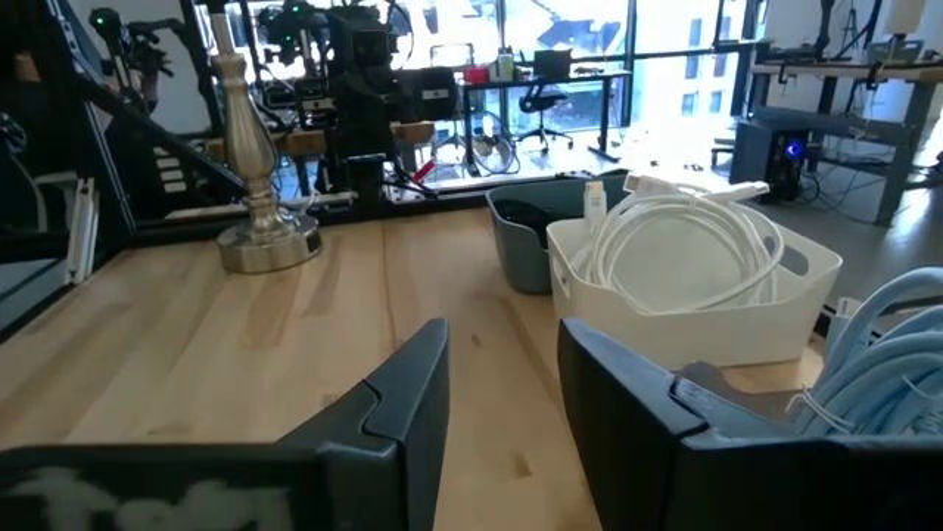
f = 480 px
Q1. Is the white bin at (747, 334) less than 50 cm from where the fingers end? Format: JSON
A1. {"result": true}

